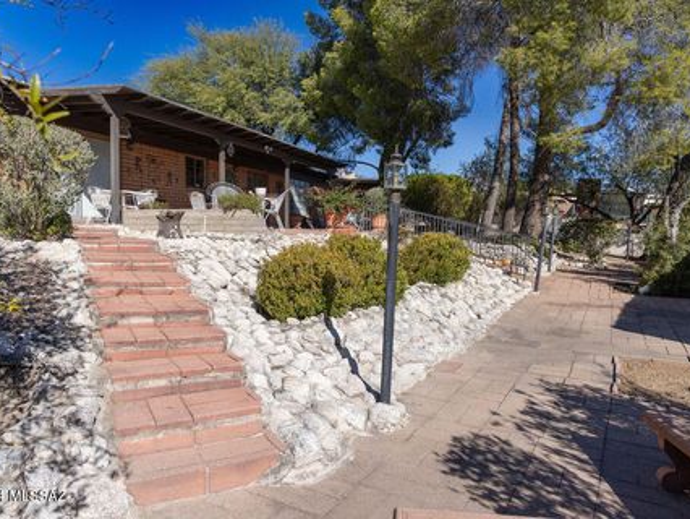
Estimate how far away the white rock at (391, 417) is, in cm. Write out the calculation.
Edge pixels: (369, 417), (409, 417)
Physical size ≈ 31.2 cm
Size in pixels = 409 - 369 = 40 px
Focal length ≈ 480 px
Distance from the camera = focal length × physical size / size in pixels = 480 × 31.2 / 40 = 374.4 cm
